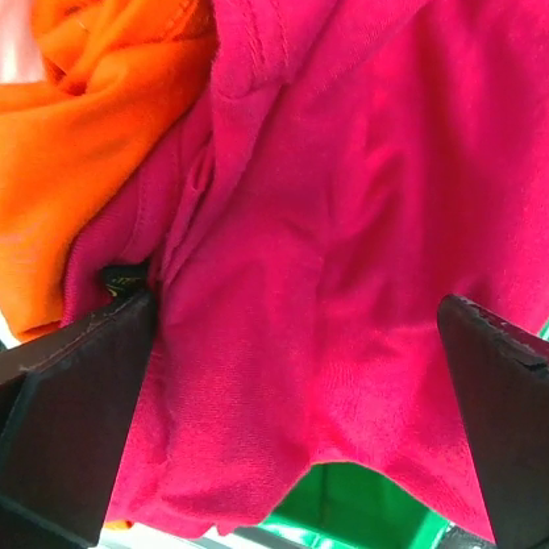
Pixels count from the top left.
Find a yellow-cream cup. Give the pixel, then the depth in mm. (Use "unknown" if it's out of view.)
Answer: unknown
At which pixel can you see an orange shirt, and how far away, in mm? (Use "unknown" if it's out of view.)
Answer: column 103, row 88, 108 millimetres
